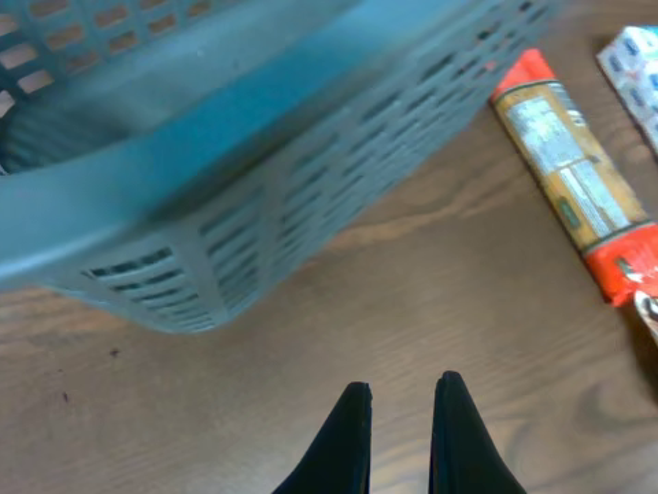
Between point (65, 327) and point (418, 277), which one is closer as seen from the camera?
point (65, 327)

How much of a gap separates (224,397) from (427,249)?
0.666ft

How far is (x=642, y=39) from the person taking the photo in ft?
1.523

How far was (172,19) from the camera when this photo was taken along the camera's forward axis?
400 millimetres

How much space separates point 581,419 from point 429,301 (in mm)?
158

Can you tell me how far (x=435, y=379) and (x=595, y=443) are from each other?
143 millimetres

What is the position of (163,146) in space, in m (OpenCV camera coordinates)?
(-0.031, -0.019, 0.088)

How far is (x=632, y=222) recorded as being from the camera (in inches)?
14.92

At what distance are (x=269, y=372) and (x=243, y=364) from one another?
2.0 cm

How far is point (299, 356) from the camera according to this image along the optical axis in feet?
1.119

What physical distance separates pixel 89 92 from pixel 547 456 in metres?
0.468

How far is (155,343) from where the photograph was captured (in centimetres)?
33.5

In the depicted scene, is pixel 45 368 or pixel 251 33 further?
pixel 251 33

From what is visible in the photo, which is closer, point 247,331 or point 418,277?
point 247,331

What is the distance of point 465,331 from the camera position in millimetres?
363

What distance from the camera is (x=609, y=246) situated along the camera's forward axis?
37.7cm

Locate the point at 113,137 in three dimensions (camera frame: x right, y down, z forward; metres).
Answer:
(-0.170, -0.086, 0.371)

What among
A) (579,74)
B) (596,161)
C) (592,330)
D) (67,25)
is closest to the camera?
(67,25)

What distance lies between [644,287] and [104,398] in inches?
17.38

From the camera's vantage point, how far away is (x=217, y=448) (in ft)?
1.021

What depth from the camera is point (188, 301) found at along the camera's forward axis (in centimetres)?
21.4

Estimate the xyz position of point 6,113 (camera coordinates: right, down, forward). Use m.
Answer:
(-0.235, -0.098, 0.351)

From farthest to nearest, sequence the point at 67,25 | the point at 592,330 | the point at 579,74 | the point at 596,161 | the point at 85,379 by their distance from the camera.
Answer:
1. the point at 579,74
2. the point at 596,161
3. the point at 592,330
4. the point at 67,25
5. the point at 85,379
